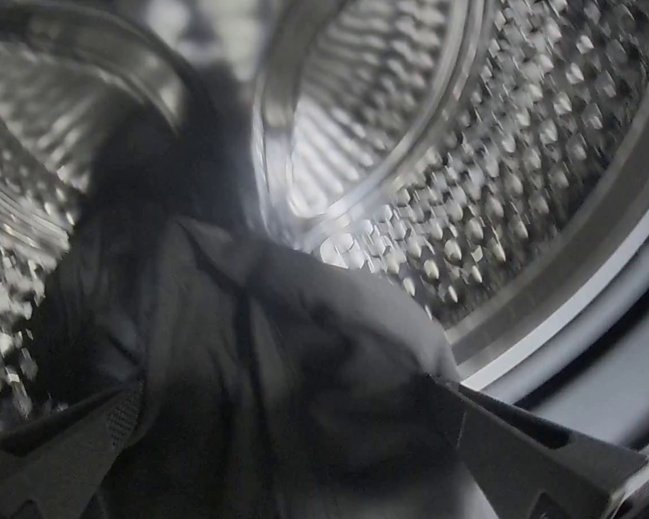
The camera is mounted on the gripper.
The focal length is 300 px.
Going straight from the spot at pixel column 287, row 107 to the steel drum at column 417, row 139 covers 152 mm.
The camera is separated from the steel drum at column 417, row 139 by 294 mm.
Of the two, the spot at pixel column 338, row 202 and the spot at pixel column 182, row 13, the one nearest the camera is the spot at pixel column 182, row 13.
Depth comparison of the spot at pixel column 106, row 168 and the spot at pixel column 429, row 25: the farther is the spot at pixel column 429, row 25.
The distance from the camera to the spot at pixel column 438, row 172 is 279 mm.
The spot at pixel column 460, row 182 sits 257 mm from the camera.
